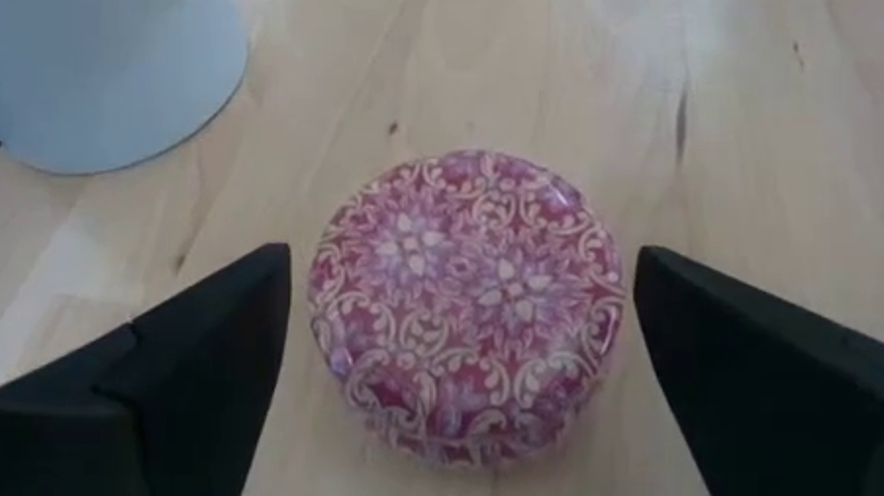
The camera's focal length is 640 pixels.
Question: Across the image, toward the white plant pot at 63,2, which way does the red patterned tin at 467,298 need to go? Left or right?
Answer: Left

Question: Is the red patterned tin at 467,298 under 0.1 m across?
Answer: Yes

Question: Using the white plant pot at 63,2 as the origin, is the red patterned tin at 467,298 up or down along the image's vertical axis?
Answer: Down

